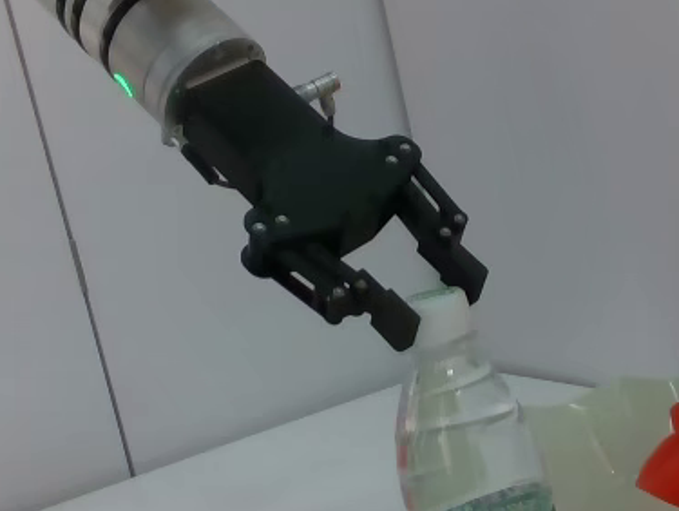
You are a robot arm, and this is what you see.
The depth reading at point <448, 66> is 98.8 cm.
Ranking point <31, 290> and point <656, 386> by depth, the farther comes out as point <31, 290>.
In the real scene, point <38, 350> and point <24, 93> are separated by 21.6 cm, point to point.
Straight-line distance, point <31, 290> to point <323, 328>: 27.2 cm.
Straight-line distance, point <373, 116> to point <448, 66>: 10.9 cm.
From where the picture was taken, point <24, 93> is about 93.4 cm away.
